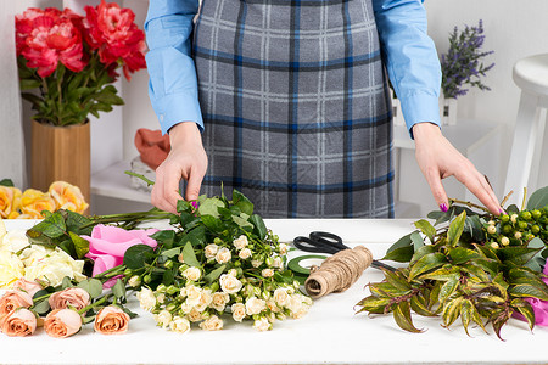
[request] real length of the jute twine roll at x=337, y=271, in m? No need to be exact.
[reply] 0.12 metres
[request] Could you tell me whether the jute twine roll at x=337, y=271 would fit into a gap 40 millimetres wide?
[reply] No
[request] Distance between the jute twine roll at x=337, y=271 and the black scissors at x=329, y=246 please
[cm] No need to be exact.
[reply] 19 centimetres
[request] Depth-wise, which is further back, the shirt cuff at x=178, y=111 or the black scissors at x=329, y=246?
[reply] The shirt cuff
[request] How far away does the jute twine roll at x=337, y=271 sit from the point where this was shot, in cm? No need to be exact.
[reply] 174 centimetres
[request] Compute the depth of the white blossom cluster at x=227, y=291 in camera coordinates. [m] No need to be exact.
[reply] 1.60 metres
